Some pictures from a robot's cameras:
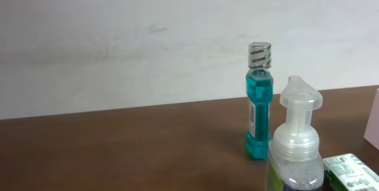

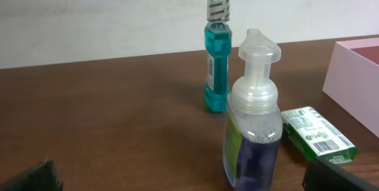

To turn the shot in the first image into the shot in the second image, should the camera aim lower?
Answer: yes
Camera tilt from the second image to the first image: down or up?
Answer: up
